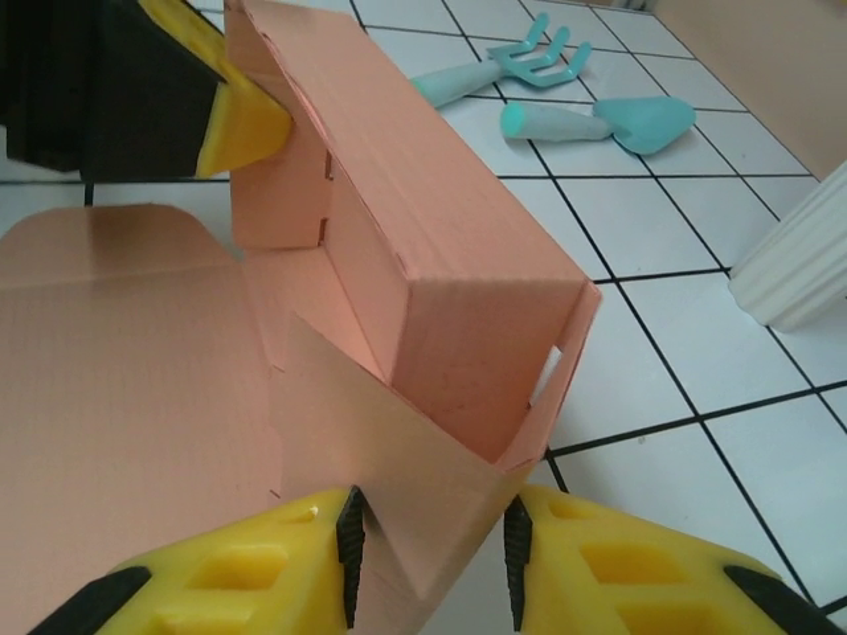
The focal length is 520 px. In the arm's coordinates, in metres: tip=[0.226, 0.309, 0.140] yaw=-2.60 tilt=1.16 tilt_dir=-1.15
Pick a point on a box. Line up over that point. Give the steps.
Box: at (437, 318)
Going straight down, the gripper lands at: (434, 515)
Offset right in the picture ≈ -0.007 m
Offset up in the picture ≈ 0.024 m
Picture right, in the arm's axes = (cos(yaw), sin(yaw)) = (cos(-2.60), sin(-2.60)) = (-0.857, -0.516)
Picture up, in the arm's axes = (-sin(yaw), cos(yaw)) = (0.516, -0.857)
Move = offset right × picture right + offset up × picture up = -0.007 × (-0.857, -0.516) + 0.024 × (0.516, -0.857) = (0.018, -0.017) m
Goal = tip + move = (0.226, 0.309) + (0.018, -0.017) = (0.244, 0.292) m
Length of the move = √(0.018² + (-0.017)²) = 0.025 m
Already lined up (within 0.02 m)? 0.025 ≥ 0.02, so no
